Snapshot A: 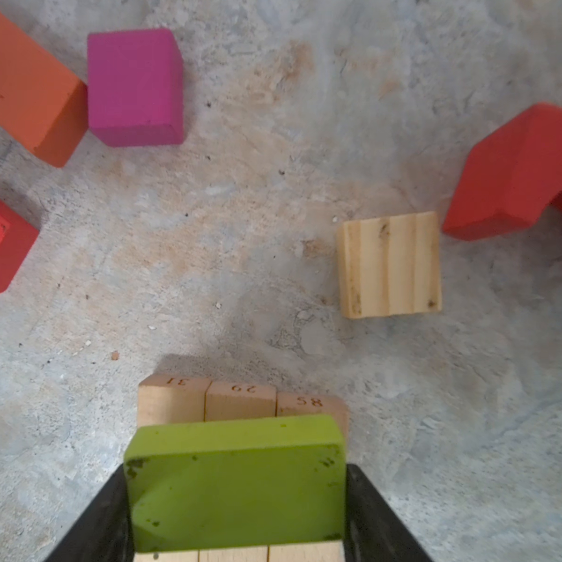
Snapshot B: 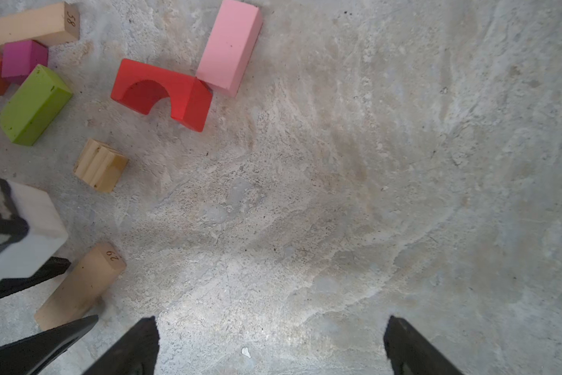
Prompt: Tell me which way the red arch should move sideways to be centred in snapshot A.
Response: left

